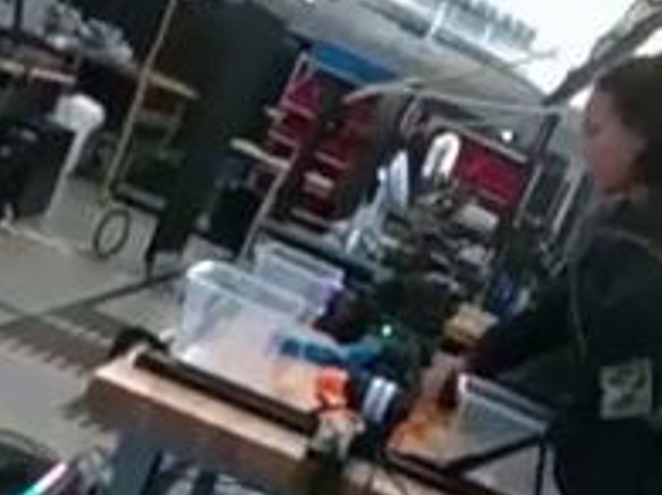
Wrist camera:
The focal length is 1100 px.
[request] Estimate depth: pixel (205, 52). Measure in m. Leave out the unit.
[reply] 5.746
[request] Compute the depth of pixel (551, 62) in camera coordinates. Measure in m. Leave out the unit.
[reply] 5.363
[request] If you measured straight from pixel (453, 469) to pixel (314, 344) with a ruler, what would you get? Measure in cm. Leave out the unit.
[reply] 41.2
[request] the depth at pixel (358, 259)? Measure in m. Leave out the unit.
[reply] 2.814
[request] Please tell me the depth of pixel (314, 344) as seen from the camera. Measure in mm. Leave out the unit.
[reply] 2076
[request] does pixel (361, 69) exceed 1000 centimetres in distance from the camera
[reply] No.
